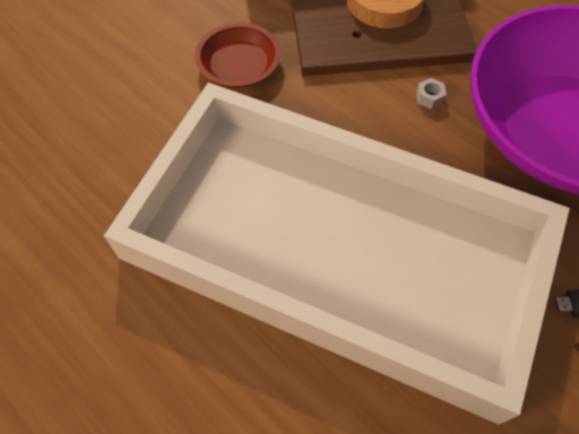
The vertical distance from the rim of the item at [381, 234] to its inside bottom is 1.9cm.
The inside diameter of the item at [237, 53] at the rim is 4.9cm.
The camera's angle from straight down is 29 degrees.
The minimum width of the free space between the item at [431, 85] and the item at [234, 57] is 9.0cm.
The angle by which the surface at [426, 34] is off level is 0 degrees.
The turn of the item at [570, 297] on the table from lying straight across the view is 3 degrees.
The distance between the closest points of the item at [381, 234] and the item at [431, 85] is 5.8cm.
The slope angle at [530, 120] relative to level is 0 degrees.
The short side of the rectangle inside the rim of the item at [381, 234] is 9.4cm.
